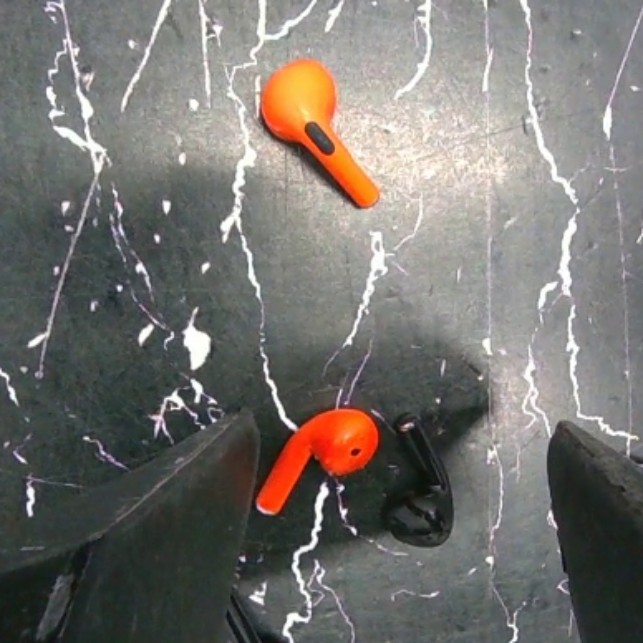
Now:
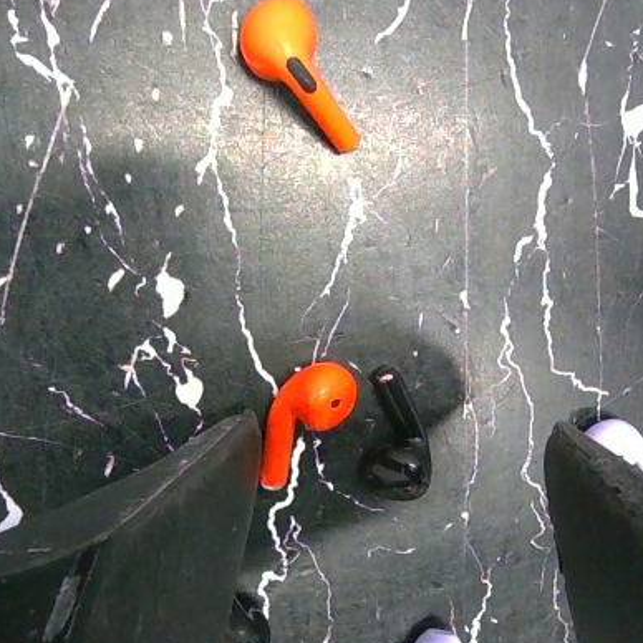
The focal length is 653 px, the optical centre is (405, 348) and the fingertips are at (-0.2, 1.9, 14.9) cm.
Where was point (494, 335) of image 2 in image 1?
[518, 381]
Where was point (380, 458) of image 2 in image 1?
[403, 504]
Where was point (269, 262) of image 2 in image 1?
[292, 315]
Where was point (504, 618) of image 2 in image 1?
out of view
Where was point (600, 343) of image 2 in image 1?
[629, 387]
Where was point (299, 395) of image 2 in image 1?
[317, 436]
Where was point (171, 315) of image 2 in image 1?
[198, 367]
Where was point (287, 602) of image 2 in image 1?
out of view
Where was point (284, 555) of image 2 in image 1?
[308, 598]
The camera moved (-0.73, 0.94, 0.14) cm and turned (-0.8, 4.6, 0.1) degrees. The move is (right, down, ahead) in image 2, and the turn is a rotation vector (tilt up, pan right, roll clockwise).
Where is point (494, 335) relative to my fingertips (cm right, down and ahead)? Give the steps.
In image 1: (518, 381)
Lens distortion: small
Without the rotation = (518, 381) rotated by (0.8, -4.6, -0.1) degrees = (465, 371)
Disparity in y = 371 - 335 = 36 px
Pixels from centre = 371 - 348 = 23 px
Depth = (focal length × move down - pixels from centre × move ahead) / disparity = (653 × 0.94 - 23 × 0.14) / 36 = (613.82 - 3.22) / 36 = 610.6 / 36 = 17.0 cm
Right of the camera = (x - centre x) × depth / focal length = (494 - 405) × 17.0 / 653 = 2.3 cm
Down from the camera = (y - centre y) × depth / focal length = (335 - 348) × 17.0 / 653 = -0.3 cm
From the fingertips = (right, down, depth) - fingertips = (2.3, -0.3, 17.0) - (-0.2, 1.9, 14.9) = (2.5, -2.2, 2.1) cm
Would the fingertips close on that exact spot? no
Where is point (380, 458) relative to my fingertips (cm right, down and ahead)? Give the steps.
In image 1: (403, 504)
Lens distortion: small
Without the rotation = (403, 504) rotated by (0.8, -4.6, -0.1) degrees = (351, 495)
Disparity in y = 495 - 458 = 37 px
Pixels from centre = 495 - 348 = 147 px
Depth = (focal length × move down - pixels from centre × move ahead) / disparity = (653 × 0.94 - 147 × 0.14) / 37 = (613.82 - 20.58) / 37 = 593.24 / 37 = 16.0 cm
Right of the camera = (x - centre x) × depth / focal length = (380 - 405) × 16.0 / 653 = -0.6 cm
Down from the camera = (y - centre y) × depth / focal length = (458 - 348) × 16.0 / 653 = 2.7 cm
From the fingertips = (right, down, depth) - fingertips = (-0.6, 2.7, 16.0) - (-0.2, 1.9, 14.9) = (-0.4, 0.8, 1.1) cm
Would the fingertips close on that exact spot? maybe
